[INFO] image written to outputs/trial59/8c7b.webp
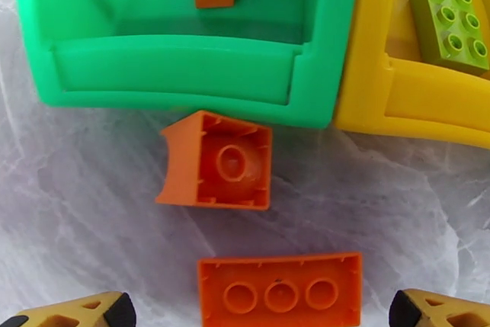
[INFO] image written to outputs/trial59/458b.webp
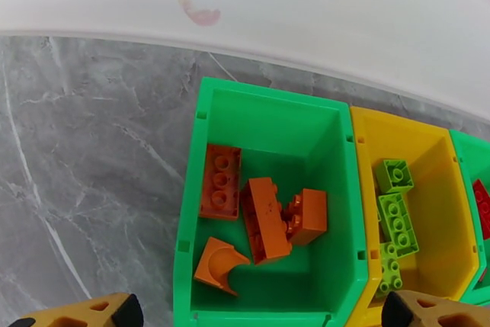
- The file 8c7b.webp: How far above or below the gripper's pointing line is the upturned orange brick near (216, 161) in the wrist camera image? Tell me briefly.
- Move 3.2 cm up.
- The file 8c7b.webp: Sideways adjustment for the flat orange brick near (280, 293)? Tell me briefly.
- Approximately 0.4 cm to the right.
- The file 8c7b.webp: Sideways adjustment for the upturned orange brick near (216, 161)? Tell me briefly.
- 1.8 cm to the left or so.
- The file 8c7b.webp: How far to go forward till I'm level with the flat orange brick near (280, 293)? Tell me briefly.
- The flat orange brick near (280, 293): 2.0 cm.
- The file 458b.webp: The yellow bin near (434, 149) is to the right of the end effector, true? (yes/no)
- Yes
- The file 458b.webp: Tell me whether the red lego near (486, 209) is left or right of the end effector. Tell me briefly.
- Right.
